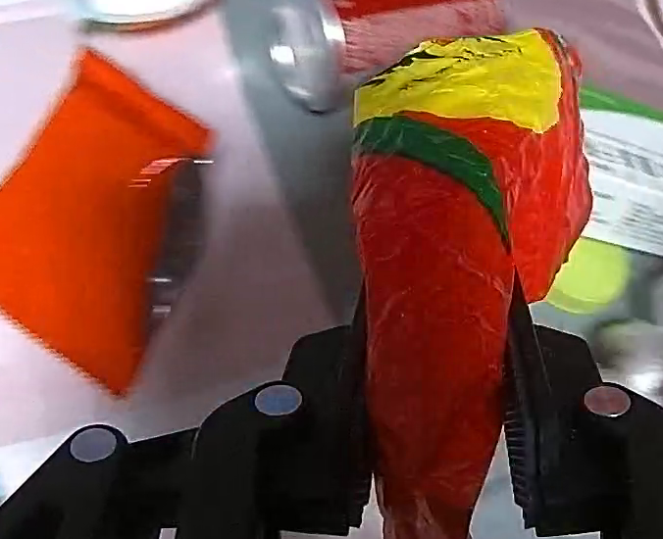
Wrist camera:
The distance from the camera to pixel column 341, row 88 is 23.0 cm.
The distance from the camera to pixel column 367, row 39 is 21.8 cm.
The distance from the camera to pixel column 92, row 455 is 7.5 cm.
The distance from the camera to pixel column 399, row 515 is 8.7 cm.
